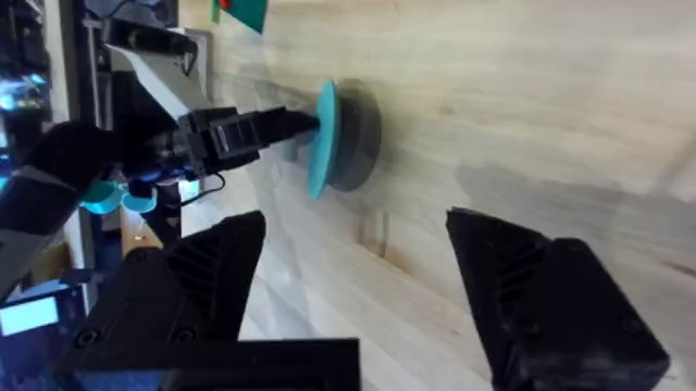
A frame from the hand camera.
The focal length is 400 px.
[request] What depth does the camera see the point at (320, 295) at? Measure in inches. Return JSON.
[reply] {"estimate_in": 18.2}
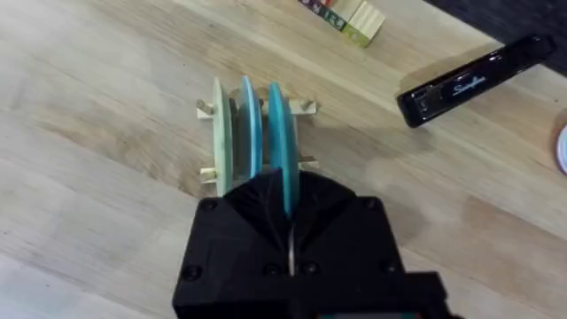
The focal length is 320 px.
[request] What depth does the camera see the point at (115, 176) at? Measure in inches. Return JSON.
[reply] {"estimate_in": 13.6}
